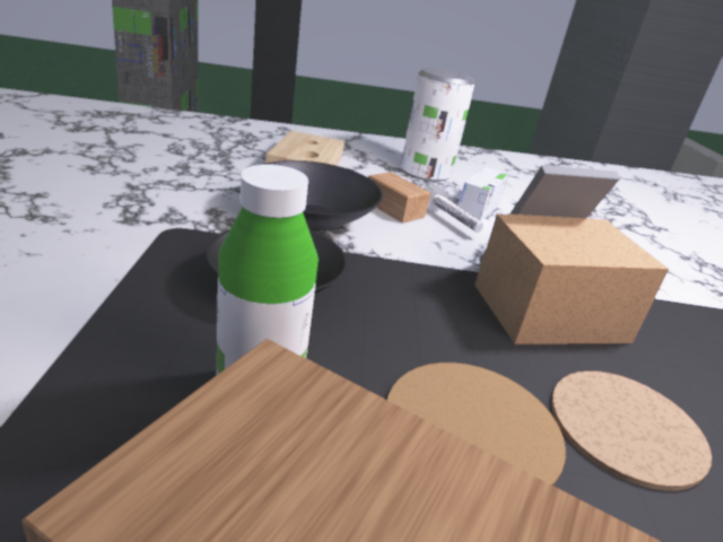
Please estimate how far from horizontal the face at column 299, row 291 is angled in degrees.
90°
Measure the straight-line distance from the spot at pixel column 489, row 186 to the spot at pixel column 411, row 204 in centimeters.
9.0 centimetres
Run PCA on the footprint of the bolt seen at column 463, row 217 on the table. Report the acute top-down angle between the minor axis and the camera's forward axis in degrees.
58°
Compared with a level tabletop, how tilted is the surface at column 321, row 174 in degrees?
48°
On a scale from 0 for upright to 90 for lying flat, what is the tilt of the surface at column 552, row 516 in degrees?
90°
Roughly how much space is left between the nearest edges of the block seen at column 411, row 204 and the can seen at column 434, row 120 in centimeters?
8.0 centimetres
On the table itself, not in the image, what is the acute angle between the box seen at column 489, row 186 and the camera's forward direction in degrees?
25°
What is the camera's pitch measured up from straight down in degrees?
60°
